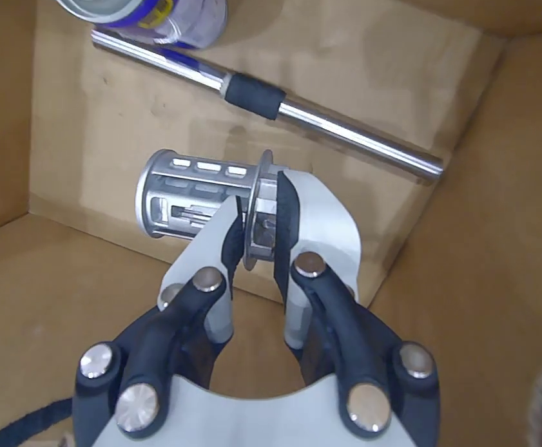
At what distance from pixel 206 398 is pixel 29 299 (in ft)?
0.61

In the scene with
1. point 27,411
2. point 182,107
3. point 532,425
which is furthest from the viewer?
point 182,107

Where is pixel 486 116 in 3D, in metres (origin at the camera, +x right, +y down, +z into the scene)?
(0.121, -0.058, 0.164)

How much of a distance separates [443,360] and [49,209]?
290 mm

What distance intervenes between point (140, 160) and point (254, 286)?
12.9cm

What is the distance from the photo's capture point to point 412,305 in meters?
0.19

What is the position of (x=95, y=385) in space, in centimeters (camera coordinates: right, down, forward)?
(-3.7, 3.4, 6.9)

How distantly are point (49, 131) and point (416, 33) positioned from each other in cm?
26.2

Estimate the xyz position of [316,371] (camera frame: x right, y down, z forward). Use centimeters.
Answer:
(1.1, 3.6, 8.2)

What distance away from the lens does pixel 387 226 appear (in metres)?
0.22

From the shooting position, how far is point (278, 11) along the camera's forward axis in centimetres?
16.9

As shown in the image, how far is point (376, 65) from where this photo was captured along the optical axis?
174mm

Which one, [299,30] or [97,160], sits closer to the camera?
[299,30]

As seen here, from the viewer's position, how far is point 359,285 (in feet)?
0.78

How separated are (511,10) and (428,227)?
0.12 meters

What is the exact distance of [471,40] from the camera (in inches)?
6.31

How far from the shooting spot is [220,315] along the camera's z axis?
89mm

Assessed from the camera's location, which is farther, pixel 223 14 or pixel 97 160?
pixel 97 160

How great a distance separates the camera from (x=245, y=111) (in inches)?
7.79

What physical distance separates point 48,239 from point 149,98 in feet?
0.44

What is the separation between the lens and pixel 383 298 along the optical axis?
0.23 metres

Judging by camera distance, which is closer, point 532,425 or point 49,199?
point 532,425

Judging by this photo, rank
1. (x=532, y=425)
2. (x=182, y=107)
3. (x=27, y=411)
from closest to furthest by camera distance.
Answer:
(x=532, y=425)
(x=27, y=411)
(x=182, y=107)
